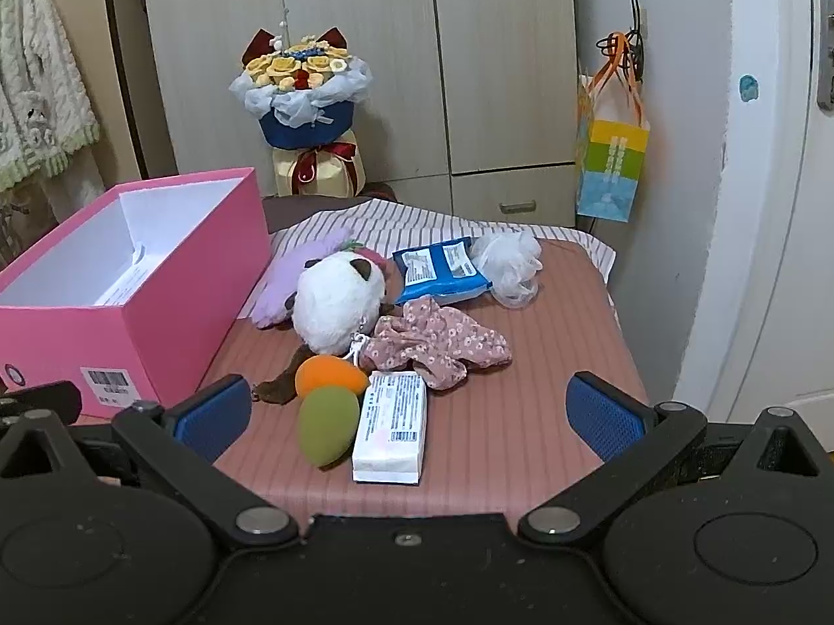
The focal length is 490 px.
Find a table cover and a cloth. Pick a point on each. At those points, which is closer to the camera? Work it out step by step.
Table cover: at (505, 434), depth: about 31.5 cm
Cloth: at (439, 341), depth: about 35.9 cm
Comparison: 31.5 < 35.9
Closer: table cover
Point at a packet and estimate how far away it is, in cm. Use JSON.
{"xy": [439, 269], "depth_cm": 46.5}
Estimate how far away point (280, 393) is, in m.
0.36
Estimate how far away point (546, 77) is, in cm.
114.9
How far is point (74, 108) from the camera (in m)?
1.05
